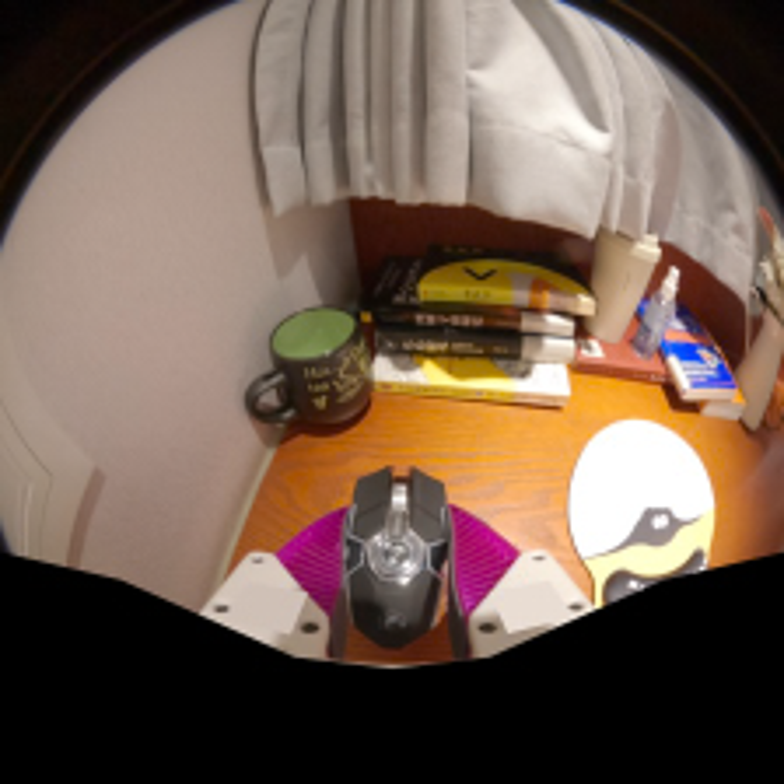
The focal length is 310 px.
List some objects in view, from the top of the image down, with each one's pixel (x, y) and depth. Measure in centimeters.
1. book: [484, 285], 31.1 cm
2. book: [460, 316], 31.2 cm
3. book: [453, 341], 31.7 cm
4. book: [596, 355], 32.1 cm
5. black mug: [320, 372], 24.3 cm
6. book: [488, 379], 30.7 cm

